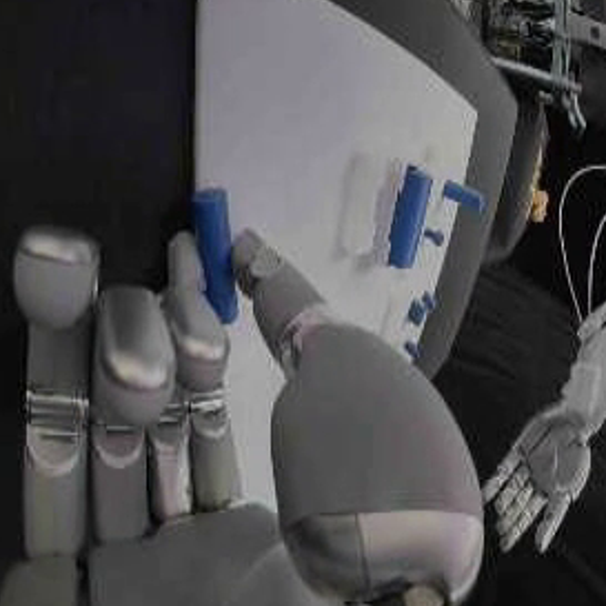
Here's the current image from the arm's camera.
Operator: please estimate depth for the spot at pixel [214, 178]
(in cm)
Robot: ~12.4 cm.
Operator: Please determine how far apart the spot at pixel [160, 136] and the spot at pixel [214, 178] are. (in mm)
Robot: ~28 mm.
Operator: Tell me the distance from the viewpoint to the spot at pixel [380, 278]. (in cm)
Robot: ~27.2 cm.
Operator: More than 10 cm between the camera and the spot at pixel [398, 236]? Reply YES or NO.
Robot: YES.
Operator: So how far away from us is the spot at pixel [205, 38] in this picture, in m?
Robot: ~0.097 m.
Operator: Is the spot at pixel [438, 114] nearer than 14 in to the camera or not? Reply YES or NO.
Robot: YES.
